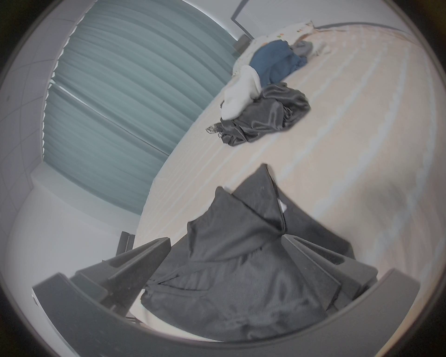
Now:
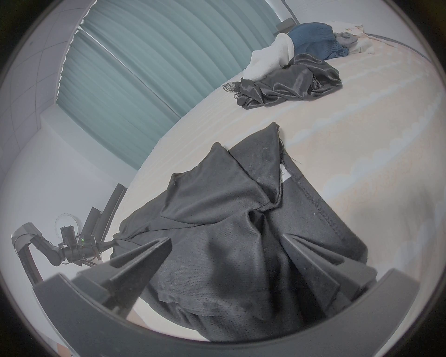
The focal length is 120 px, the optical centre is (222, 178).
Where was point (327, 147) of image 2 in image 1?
[308, 176]
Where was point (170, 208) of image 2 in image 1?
[196, 252]
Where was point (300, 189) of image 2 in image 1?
[296, 216]
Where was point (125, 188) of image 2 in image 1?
[131, 235]
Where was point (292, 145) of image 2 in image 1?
[281, 180]
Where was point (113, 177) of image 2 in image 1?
[115, 227]
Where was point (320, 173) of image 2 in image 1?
[307, 199]
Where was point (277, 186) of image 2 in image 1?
[280, 217]
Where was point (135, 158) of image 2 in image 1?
[134, 203]
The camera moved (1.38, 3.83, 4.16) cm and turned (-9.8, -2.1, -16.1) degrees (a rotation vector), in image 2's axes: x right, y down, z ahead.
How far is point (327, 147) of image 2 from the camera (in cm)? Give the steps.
In image 1: (308, 176)
Lens distortion: too large to triangulate
Depth ≈ 9.7 cm
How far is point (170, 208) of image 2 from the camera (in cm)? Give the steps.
In image 1: (196, 252)
Lens distortion: too large to triangulate
Depth ≈ 19.6 cm
